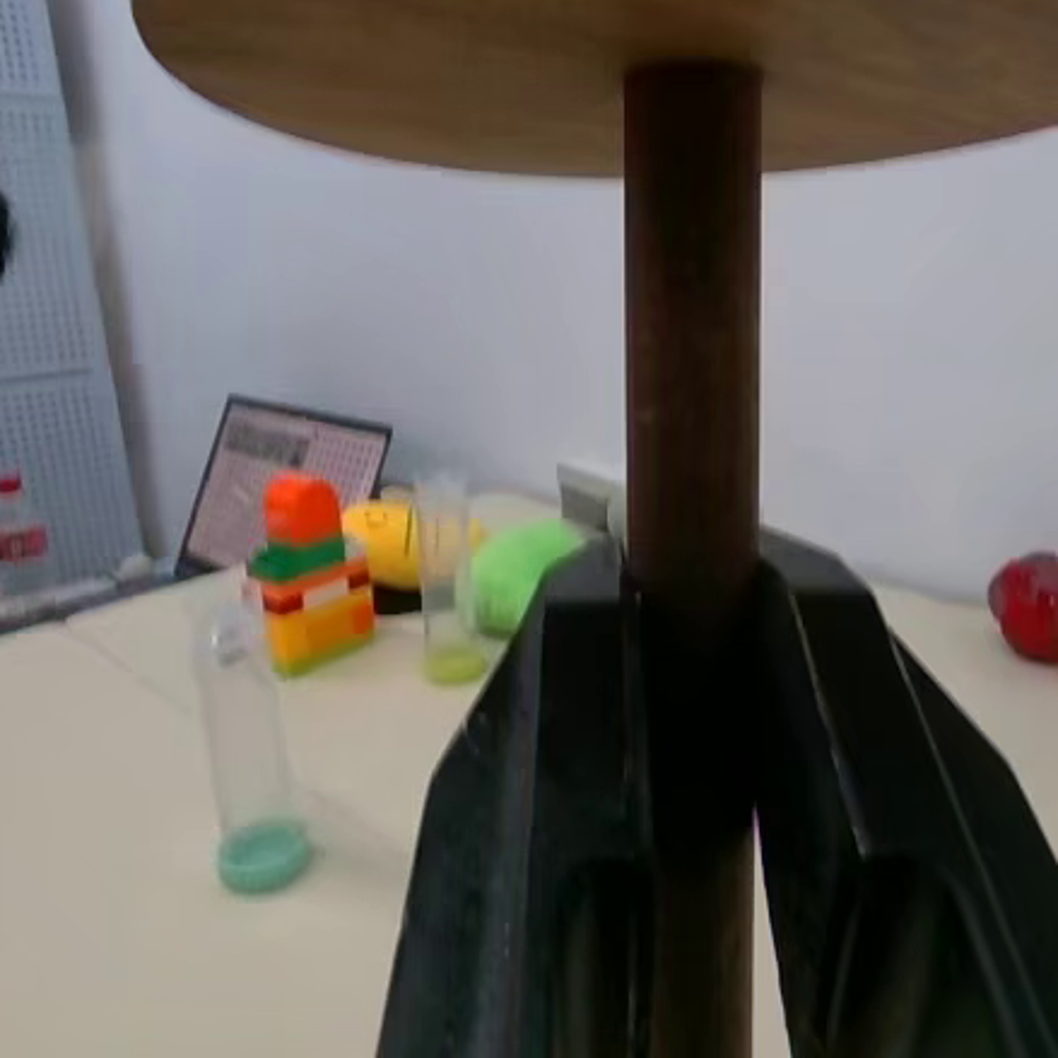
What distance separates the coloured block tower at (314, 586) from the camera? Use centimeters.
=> 56.6 centimeters
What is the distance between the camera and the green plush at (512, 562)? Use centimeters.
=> 59.6 centimeters
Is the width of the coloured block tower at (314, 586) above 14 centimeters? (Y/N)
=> N
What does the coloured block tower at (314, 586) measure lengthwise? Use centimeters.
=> 11.6 centimeters
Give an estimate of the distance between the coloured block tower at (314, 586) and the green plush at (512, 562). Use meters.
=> 0.120 meters
